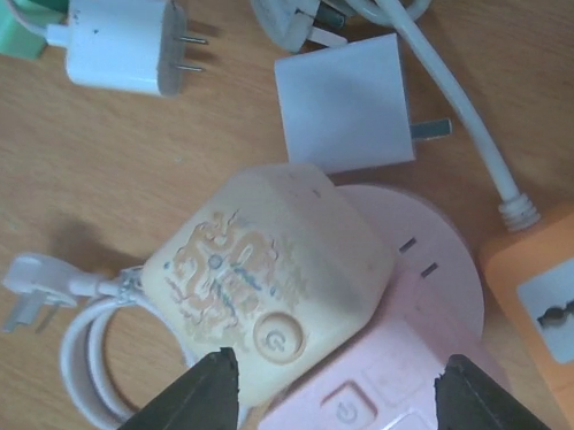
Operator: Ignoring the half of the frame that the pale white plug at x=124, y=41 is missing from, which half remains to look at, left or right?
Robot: Left
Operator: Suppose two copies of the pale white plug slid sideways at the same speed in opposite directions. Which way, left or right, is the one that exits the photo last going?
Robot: Right
